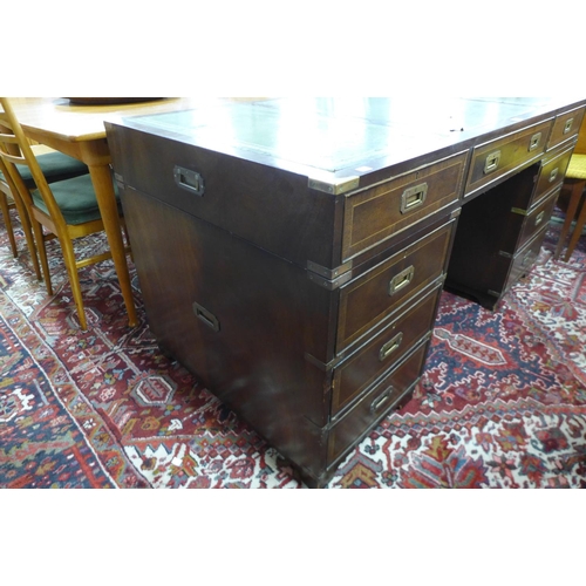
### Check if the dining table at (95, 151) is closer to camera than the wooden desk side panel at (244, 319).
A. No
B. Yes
A

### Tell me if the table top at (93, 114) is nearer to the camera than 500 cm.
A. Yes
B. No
A

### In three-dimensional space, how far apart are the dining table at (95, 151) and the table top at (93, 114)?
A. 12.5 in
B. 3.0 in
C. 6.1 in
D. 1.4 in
A

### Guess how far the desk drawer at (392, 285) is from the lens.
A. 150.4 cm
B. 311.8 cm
A

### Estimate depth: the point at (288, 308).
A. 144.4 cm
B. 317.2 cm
A

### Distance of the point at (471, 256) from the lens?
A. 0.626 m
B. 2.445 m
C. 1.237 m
B

